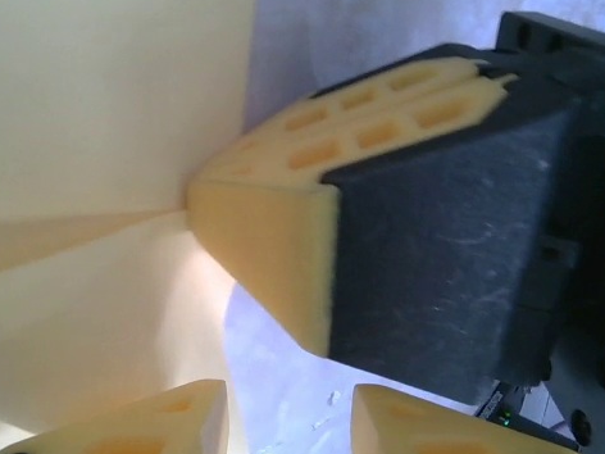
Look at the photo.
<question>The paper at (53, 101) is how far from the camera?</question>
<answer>8.3 cm.</answer>
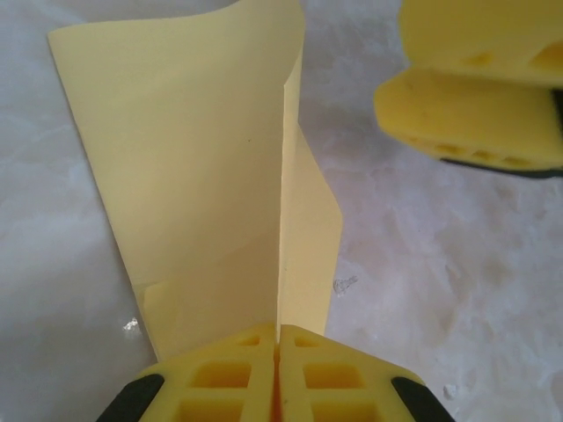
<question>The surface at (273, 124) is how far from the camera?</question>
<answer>15.8 cm.</answer>
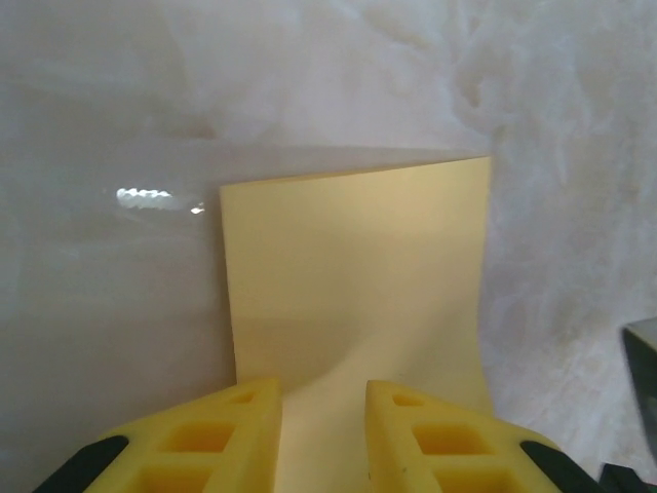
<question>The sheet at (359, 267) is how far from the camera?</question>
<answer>10.9 cm.</answer>
